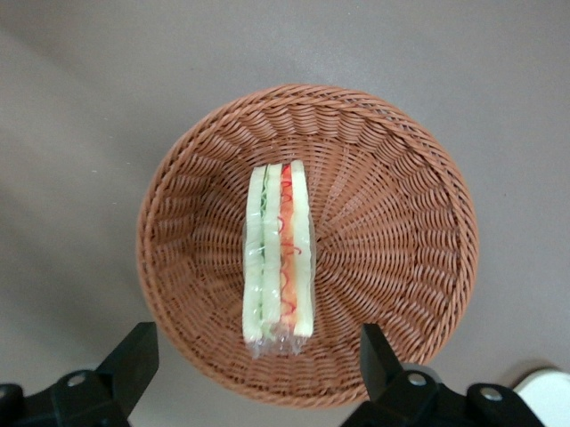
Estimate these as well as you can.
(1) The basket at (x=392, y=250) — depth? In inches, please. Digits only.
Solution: 13.1
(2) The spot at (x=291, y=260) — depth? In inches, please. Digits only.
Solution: 9.9
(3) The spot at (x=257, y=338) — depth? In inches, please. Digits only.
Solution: 9.0
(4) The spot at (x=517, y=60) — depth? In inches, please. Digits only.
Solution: 12.1
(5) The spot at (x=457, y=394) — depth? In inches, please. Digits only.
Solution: 4.1
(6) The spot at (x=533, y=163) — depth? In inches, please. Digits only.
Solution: 12.8
